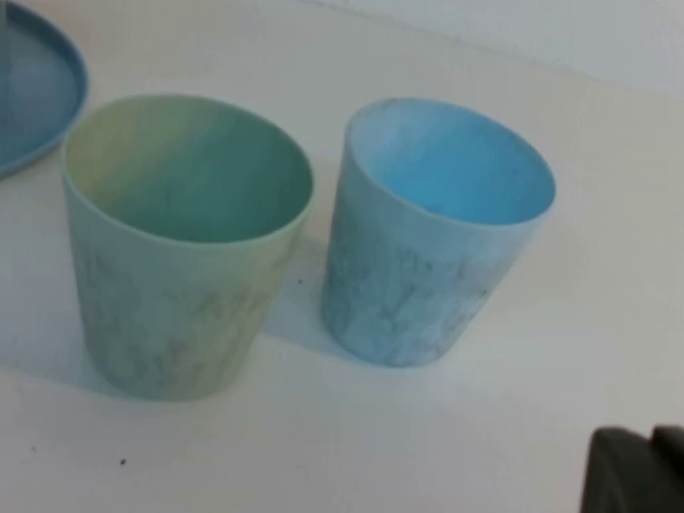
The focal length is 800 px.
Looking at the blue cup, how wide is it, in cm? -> 6.8
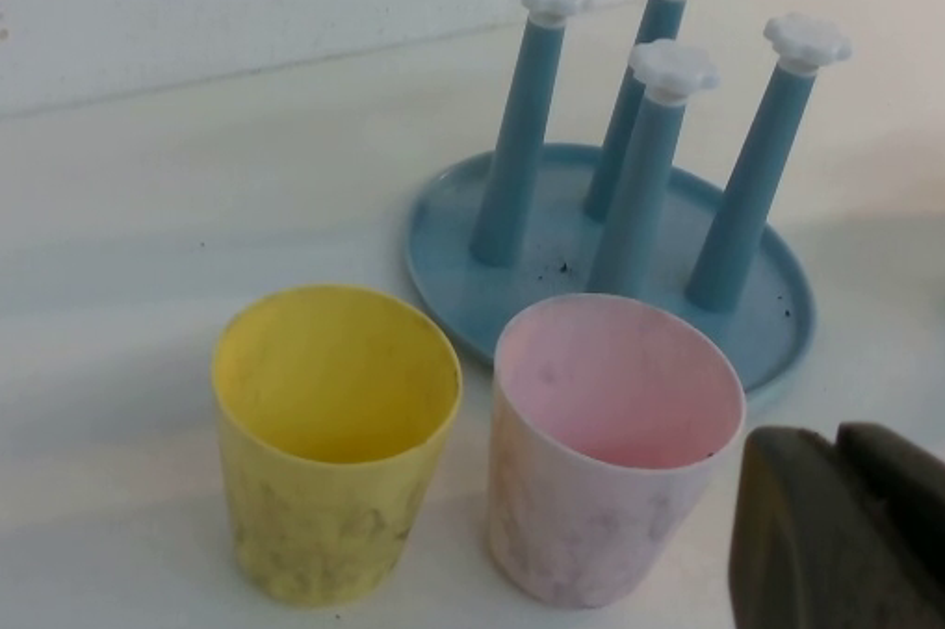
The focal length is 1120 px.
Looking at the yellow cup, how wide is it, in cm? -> 6.7
